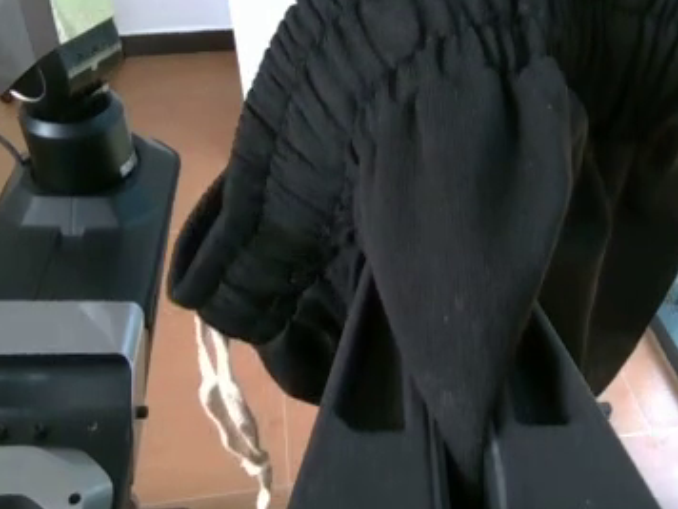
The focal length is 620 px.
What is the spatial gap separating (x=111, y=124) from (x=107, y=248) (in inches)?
4.23

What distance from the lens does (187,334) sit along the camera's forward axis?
1.545 m

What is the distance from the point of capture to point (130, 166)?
1.889 ft

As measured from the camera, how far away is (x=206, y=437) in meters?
1.351

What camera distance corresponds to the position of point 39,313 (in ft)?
1.550

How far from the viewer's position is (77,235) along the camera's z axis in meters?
0.532

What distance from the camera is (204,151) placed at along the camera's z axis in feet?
6.985

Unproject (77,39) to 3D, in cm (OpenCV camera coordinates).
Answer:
(-18.4, -15.2, 44.7)

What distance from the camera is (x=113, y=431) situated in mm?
438

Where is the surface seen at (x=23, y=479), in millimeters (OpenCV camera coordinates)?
(-197, 141, 394)

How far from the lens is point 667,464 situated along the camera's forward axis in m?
1.282

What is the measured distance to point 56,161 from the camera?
531mm

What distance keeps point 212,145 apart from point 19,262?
1.691m

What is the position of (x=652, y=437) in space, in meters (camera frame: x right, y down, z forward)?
(0.715, 0.419, 1.330)
